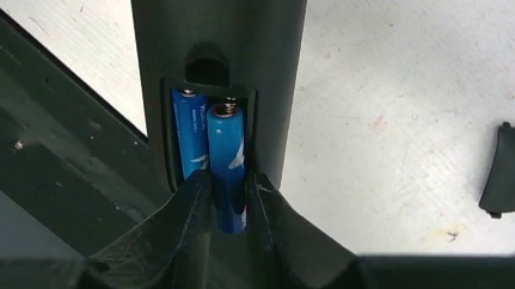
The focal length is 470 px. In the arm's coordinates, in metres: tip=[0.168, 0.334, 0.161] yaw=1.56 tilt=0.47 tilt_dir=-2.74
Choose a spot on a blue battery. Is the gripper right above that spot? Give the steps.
Blue battery: pixel (228, 155)
Going straight down, the gripper lands at: (227, 176)
Error right in the image ≈ 0.002 m
Error up in the image ≈ 0.012 m
Image right, in the arm's axes = (cos(yaw), sin(yaw)) = (cos(1.56), sin(1.56)) = (0.011, 1.000)
Image up, in the arm's axes = (-sin(yaw), cos(yaw)) = (-1.000, 0.011)
Move = error right × image right + error up × image up = 0.002 × (0.011, 1.000) + 0.012 × (-1.000, 0.011) = (-0.012, 0.002) m
Goal = tip + move = (0.168, 0.334) + (-0.012, 0.002) = (0.156, 0.336) m
Length of the move = √((-0.012)² + 0.002²) = 0.012 m
Lined up (within 0.02 m)? 0.012 < 0.02, so yes
